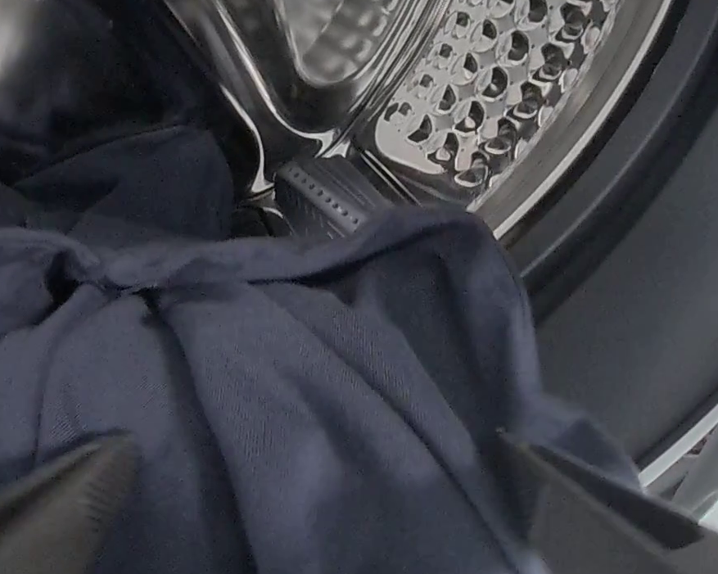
> Say the depth of the point at <400, 101>.
31.4 centimetres from the camera.
> The point at <230, 70> and the point at <368, 247>: which is further from the camera?
That's the point at <230, 70>.
> Of the point at <440, 29> and the point at <79, 33>, which sits deeper in the scene?
The point at <440, 29> sits farther back.
> 11 centimetres: is the point at <617, 370> farther than that from the camera?
yes
> Depth reading at the point at <239, 11>?
About 22.3 centimetres.
> Any idea how far the point at <79, 33> is from the point at <400, 101>?
It's about 23.5 centimetres.
